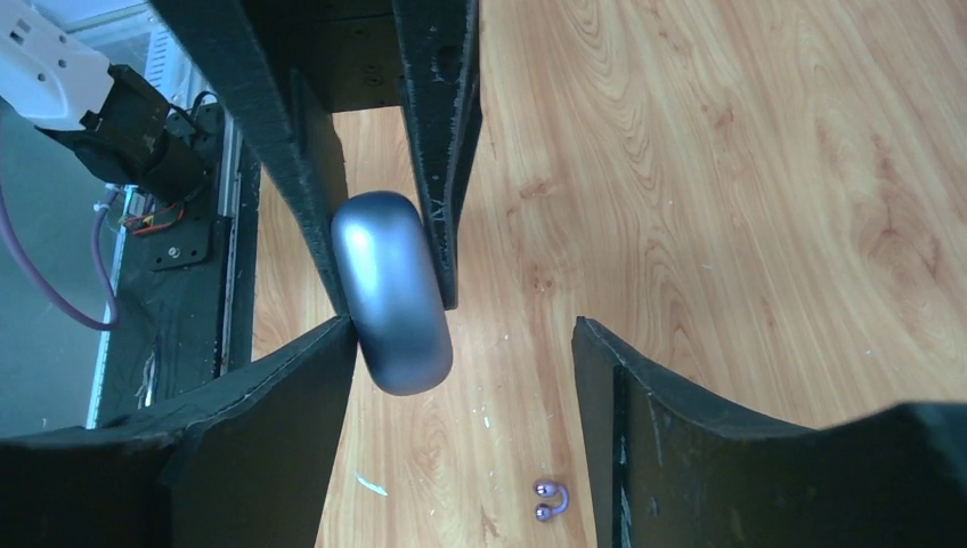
Is the closest approach of the TCP's axis to the case near (390, 291) within 0.01 meters? True or false? false
